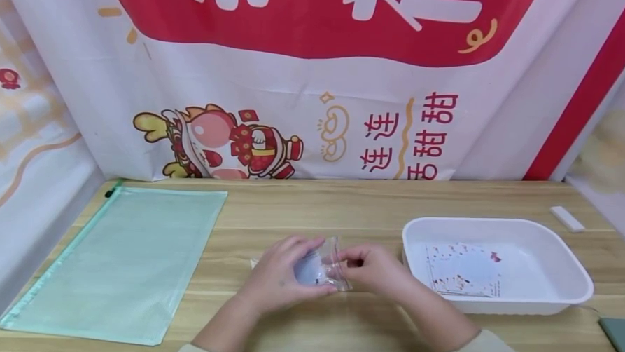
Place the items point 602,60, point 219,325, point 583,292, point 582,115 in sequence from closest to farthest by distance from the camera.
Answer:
point 219,325 → point 583,292 → point 602,60 → point 582,115

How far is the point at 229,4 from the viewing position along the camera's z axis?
517 mm

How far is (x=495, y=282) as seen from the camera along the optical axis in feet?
1.702

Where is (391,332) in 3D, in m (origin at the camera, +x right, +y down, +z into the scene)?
(0.110, 0.242, 0.458)

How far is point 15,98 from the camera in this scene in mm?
548

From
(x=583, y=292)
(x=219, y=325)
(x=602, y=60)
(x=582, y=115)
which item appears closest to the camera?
(x=219, y=325)

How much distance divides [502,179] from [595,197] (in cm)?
16.6

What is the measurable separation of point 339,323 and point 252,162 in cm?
41.6

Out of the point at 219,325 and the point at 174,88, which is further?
the point at 174,88

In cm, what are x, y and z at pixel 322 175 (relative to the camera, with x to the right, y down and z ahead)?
(2.3, 0.0, 76.4)

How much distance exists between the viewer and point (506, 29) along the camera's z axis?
1.869 ft

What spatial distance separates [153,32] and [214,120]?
0.185m

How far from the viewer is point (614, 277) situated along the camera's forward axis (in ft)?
1.733

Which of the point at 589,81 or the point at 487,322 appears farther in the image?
the point at 589,81

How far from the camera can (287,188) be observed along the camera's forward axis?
2.347 feet

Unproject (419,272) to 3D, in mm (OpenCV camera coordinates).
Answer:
(173, 175, 540)

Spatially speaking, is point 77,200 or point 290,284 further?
point 77,200

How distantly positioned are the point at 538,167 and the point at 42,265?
38.53 inches

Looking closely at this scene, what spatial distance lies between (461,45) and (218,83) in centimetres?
43.0

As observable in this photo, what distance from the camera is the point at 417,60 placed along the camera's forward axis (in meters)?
0.612

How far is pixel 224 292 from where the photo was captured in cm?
50.4

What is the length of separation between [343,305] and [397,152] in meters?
0.390

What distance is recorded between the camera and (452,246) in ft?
1.890
